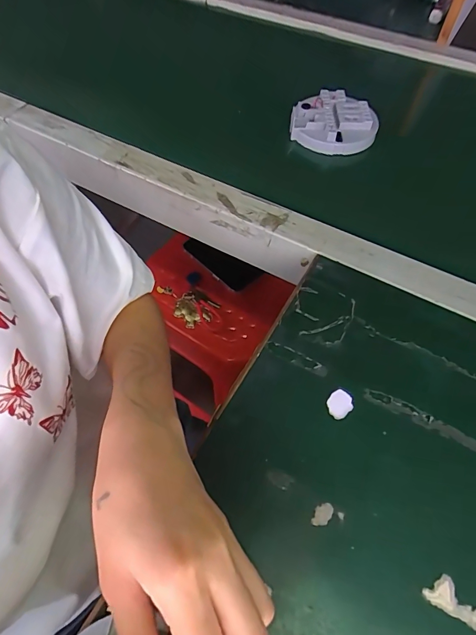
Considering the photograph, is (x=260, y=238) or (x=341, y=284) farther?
(x=260, y=238)

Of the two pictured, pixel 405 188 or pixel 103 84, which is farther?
pixel 103 84

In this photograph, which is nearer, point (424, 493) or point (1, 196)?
point (1, 196)

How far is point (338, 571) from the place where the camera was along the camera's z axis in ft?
0.74

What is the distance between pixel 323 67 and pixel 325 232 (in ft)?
1.53

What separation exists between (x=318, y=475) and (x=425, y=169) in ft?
2.08

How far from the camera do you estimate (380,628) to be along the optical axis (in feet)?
0.70

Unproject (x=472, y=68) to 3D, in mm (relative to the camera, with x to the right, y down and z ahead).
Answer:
(338, -358, 534)

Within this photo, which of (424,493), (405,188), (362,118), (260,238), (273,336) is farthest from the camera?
(405,188)

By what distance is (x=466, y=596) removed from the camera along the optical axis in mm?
217

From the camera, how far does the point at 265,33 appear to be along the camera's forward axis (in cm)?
62.7

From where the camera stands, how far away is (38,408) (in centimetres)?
23.7

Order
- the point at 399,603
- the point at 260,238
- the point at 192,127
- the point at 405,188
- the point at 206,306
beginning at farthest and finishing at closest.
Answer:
the point at 192,127
the point at 405,188
the point at 206,306
the point at 260,238
the point at 399,603

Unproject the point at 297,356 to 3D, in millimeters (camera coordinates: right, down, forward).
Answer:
(47, 31, 293)

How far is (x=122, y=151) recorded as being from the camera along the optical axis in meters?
0.42

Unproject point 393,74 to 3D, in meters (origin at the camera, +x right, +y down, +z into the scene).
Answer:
(0.263, -0.409, 0.627)

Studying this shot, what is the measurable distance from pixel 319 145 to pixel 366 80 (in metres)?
0.35

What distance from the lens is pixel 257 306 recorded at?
650 millimetres

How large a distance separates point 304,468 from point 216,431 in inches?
2.58

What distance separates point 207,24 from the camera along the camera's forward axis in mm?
680

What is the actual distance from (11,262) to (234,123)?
61.3 cm

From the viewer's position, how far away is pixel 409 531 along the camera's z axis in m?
0.23

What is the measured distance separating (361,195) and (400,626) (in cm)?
72.2
